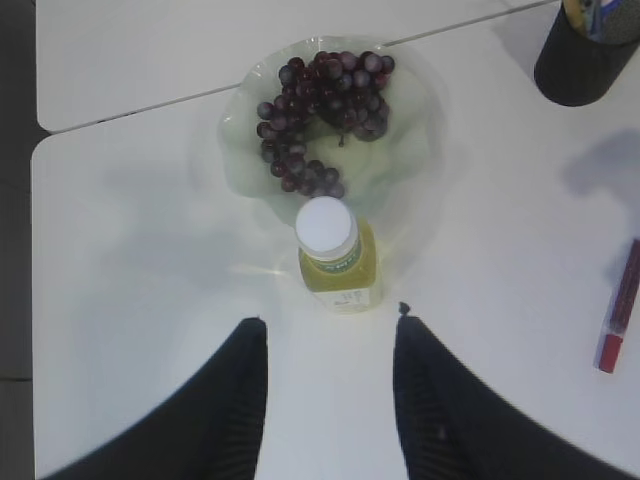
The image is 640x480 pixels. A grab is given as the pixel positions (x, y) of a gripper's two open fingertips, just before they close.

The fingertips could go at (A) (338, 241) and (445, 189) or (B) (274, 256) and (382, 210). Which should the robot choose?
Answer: B

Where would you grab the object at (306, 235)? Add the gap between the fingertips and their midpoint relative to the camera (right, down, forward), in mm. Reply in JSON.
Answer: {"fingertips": [[290, 259], [371, 219]], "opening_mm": 63, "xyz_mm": [7, 11, 342]}

